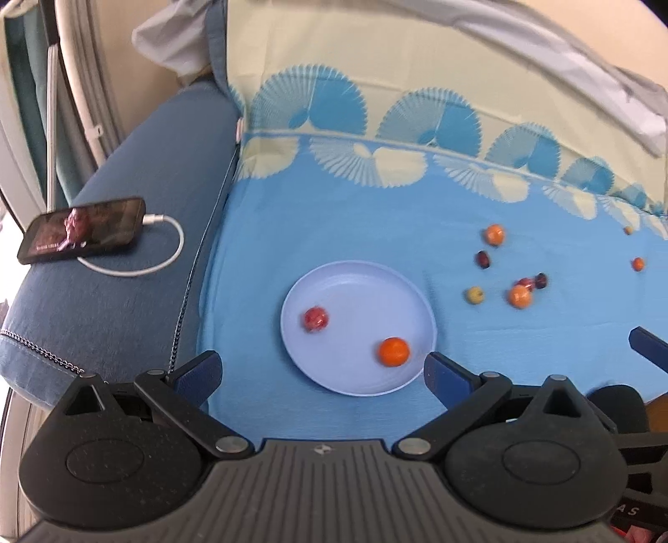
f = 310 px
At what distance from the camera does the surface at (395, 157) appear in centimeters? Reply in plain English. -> In this image, the depth of the surface at (395, 157) is roughly 66.4 cm.
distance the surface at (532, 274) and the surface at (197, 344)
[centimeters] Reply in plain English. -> The distance of the surface at (532, 274) from the surface at (197, 344) is about 56.3 cm.
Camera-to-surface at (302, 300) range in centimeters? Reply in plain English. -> The surface at (302, 300) appears at a camera distance of 40.8 cm.
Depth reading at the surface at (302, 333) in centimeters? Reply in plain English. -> Seen from the camera, the surface at (302, 333) lies at a depth of 38.2 cm.
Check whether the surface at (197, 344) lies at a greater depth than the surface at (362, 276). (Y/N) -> N
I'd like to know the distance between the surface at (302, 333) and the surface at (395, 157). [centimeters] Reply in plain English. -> The surface at (302, 333) and the surface at (395, 157) sit about 48.5 cm from each other.
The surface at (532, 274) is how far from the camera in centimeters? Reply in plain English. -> The depth at the surface at (532, 274) is 48.3 cm.
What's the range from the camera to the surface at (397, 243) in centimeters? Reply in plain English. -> The estimated depth of the surface at (397, 243) from the camera is 51.0 cm.
